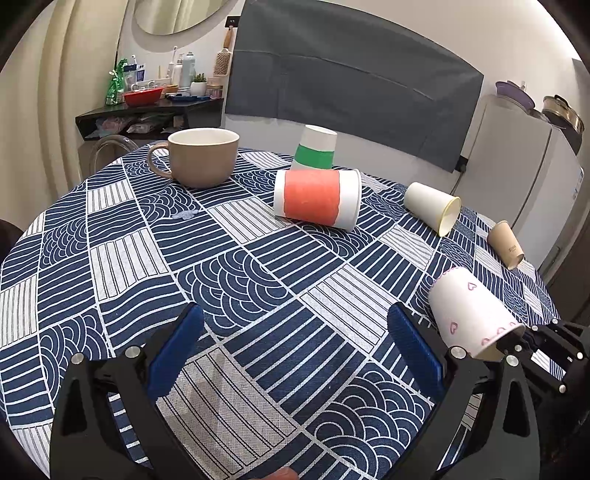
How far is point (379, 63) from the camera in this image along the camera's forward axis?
26.99 inches

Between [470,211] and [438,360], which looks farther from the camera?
[470,211]

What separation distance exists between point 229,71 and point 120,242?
0.926m

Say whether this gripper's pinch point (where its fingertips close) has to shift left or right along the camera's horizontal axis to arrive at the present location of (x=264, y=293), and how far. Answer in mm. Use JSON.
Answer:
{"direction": "left", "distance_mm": 23}

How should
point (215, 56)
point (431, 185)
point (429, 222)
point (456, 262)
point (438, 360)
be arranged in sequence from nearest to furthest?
point (438, 360) → point (456, 262) → point (429, 222) → point (215, 56) → point (431, 185)

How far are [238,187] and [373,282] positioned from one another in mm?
219

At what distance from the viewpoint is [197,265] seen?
0.601 feet

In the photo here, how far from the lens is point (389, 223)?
316 millimetres

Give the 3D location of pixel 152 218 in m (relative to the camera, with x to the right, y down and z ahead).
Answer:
(-0.156, -0.024, 0.215)

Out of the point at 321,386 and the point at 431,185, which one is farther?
the point at 431,185

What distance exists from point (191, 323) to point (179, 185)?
24.5cm

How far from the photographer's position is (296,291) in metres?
0.185

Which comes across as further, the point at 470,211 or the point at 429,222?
the point at 470,211

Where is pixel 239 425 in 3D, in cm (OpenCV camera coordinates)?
(-3.1, 10.4, 9.4)

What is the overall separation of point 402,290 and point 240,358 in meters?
0.168

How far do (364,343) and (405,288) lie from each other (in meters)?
0.089

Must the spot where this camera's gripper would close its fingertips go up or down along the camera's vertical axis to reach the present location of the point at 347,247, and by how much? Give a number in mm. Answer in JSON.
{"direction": "up", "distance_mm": 27}

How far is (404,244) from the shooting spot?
0.922 ft

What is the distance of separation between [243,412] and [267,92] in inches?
39.81

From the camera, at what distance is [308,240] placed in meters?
0.245

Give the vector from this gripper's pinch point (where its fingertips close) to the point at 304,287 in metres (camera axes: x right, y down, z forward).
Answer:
(0.009, 0.005, 0.059)

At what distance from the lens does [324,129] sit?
34.1 cm

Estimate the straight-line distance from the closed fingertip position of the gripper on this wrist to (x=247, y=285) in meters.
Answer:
0.062

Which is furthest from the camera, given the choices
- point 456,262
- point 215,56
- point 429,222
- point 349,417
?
point 215,56

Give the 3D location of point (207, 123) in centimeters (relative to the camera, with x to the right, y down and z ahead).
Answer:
(-34.3, -46.3, 77.4)

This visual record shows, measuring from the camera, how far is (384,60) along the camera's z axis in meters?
0.674

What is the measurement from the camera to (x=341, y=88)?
0.775 metres
